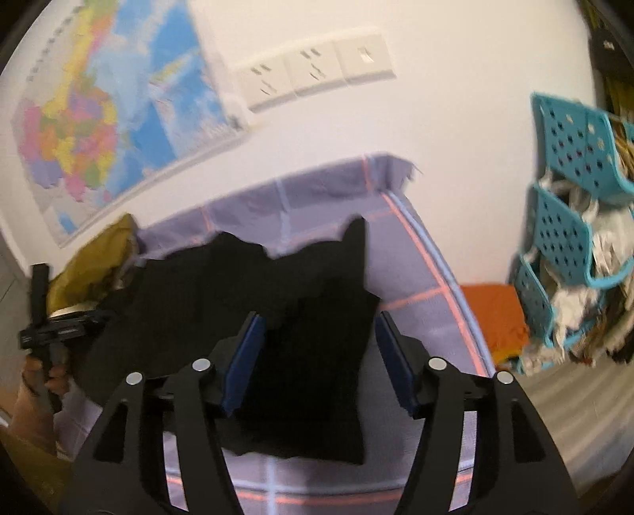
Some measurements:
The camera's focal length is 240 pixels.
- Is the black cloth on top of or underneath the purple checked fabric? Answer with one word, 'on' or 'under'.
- On
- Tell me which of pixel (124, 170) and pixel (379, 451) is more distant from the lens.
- Pixel (124, 170)
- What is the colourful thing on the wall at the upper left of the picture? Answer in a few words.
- A colourful map
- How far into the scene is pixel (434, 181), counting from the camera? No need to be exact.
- 41cm
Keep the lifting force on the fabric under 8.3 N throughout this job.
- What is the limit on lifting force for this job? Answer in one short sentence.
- The lifting force must stay under 8.3 N.
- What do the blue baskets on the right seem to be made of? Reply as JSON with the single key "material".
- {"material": "plastic"}
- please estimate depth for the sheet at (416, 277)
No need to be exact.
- 21cm
